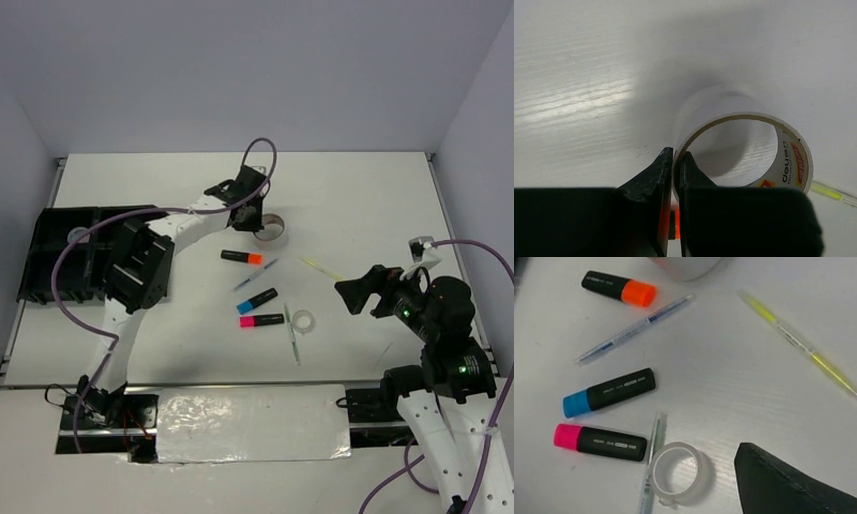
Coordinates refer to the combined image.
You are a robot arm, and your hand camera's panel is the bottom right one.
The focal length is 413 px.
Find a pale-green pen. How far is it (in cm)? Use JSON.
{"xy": [644, 511], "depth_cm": 37.5}
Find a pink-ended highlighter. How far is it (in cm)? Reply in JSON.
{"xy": [603, 444], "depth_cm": 40.6}
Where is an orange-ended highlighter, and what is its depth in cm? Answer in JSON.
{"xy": [618, 286], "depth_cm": 46.2}
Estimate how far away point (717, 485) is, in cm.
35.2
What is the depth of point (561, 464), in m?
0.441
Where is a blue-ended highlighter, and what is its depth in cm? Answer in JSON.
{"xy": [607, 393], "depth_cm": 42.3}
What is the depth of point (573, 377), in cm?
47.3
